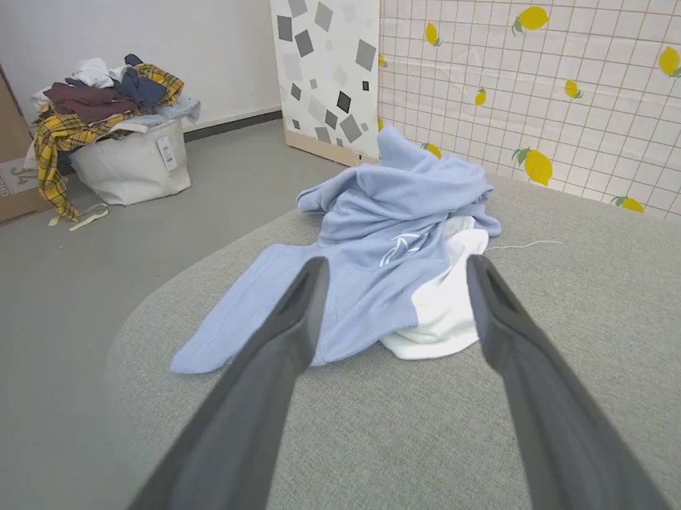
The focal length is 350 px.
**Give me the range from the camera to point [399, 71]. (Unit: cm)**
106.2 centimeters

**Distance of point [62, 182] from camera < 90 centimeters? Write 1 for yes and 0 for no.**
0

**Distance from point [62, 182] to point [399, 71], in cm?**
110.1 centimeters

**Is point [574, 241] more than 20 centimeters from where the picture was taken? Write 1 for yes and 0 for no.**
1

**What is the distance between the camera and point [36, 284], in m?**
0.979 meters

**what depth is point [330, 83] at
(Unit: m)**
1.281 meters

